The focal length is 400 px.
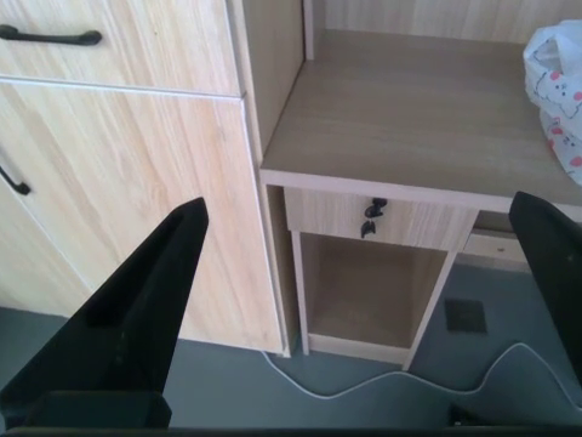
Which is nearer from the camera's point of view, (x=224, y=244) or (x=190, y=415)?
(x=224, y=244)

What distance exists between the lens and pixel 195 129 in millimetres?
541

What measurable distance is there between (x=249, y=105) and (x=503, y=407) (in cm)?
97.7

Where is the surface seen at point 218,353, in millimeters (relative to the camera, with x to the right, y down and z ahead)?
(-198, 379, 1121)

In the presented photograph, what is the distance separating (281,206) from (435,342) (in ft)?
2.24

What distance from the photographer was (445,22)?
784mm

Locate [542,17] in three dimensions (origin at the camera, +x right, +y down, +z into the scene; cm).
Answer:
(48.5, -38.7, 73.7)

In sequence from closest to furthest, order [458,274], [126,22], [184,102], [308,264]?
[126,22], [184,102], [308,264], [458,274]

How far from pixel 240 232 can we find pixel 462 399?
754mm

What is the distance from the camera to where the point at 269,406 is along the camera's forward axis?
1.02 metres

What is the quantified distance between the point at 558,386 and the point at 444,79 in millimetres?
858

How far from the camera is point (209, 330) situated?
1.00 meters

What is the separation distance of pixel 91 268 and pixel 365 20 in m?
0.78

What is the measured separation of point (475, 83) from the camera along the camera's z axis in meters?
0.70

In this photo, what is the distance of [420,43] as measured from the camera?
79.7 centimetres

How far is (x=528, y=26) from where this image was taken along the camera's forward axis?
753 mm

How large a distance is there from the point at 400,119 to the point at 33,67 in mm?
513

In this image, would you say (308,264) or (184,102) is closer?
(184,102)

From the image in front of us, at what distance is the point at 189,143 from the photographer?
56.1cm

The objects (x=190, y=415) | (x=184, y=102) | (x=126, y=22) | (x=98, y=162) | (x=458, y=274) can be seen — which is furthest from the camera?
(x=458, y=274)

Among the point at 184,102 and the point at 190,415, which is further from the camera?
the point at 190,415

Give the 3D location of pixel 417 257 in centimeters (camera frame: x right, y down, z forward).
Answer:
(33.0, 10.4, 101.0)

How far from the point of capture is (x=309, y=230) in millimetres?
663
